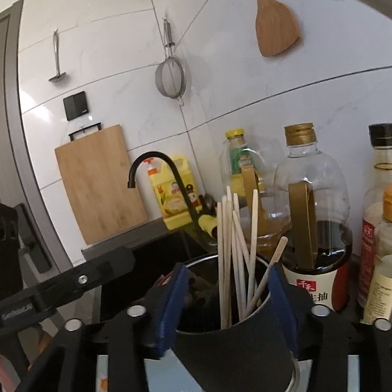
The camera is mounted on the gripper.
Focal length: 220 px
What's the camera depth reading for the soy sauce bottle seen at (312, 226), in millimetres? Leave out the unit. Answer: 212
Compute the depth of the point at (99, 159) in camera coordinates. I need it in millimetres. Leave out the unit. Answer: 708
What's nearer the camera in this picture, the point at (104, 149) or the point at (239, 366)? Answer: point at (239, 366)
Between the point at (325, 131) and the point at (102, 42), which is further from where the shot was taken? Answer: point at (102, 42)
300 mm: is the point at (184, 194) farther than that from the camera? Return a boolean. Answer: true
Can you measure the point at (99, 159) to the soy sauce bottle seen at (312, 226), in millimetres? Leave out the unit. Answer: 695
Guess how far the point at (156, 173) is from the lens. I need it in millimetres. Leave out the unit. Answer: 758
